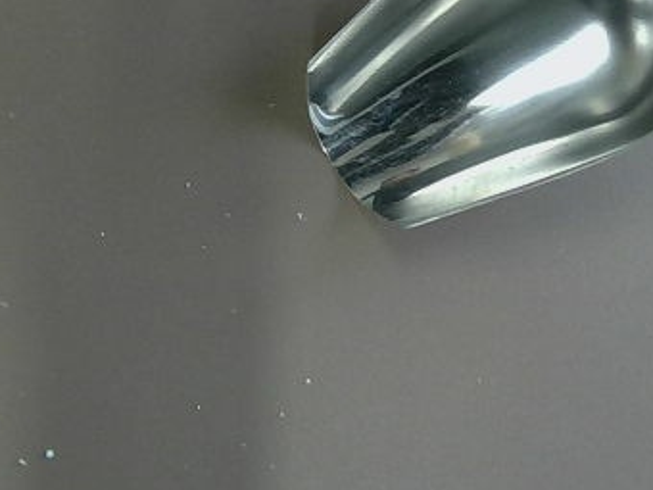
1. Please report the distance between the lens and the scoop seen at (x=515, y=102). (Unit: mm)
305mm
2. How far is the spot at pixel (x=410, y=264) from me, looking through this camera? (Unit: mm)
338mm
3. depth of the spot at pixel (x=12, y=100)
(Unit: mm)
344mm
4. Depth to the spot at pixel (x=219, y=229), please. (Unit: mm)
342mm
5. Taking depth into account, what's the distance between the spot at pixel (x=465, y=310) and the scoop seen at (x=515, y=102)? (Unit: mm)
83mm
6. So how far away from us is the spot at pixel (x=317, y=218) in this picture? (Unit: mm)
339mm
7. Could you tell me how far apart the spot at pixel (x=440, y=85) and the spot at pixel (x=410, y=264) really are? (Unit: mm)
71mm
